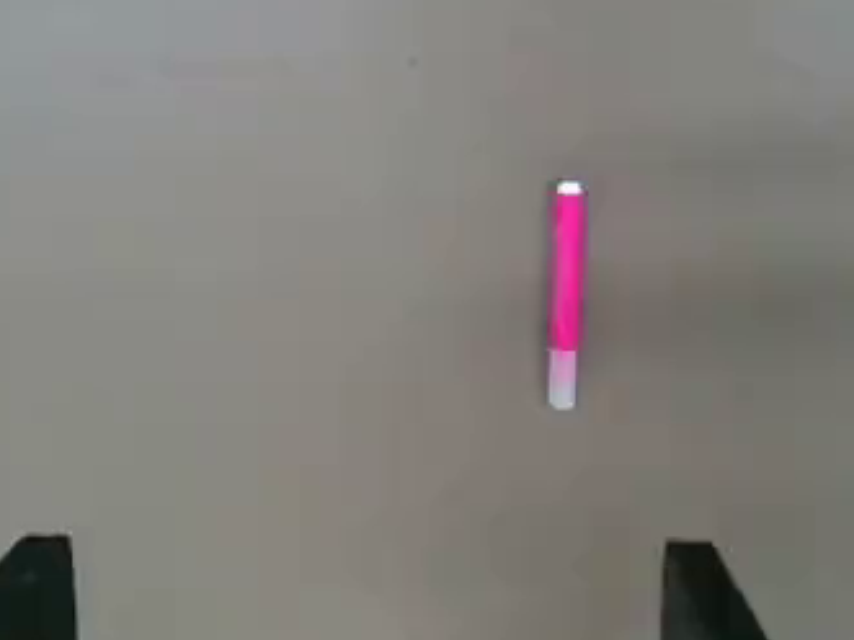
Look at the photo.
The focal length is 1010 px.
Prompt: please estimate depth for the pink marker
A rough figure will do.
Response: 23 inches.

Prompt: Work out how far left or right the pink marker is from the claw. A rough figure will do.
Response: Right: 3 inches.

